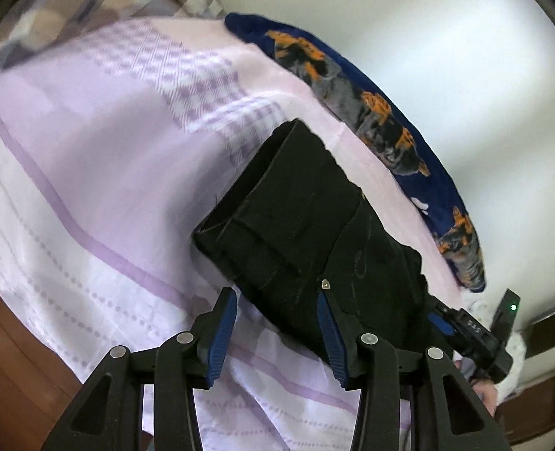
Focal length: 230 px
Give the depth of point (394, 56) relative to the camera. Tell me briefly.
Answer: Maybe 419mm.
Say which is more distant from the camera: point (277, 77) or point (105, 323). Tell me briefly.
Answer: Probably point (277, 77).
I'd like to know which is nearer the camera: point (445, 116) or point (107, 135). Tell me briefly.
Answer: Going with point (107, 135).
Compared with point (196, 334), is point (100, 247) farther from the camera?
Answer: Yes
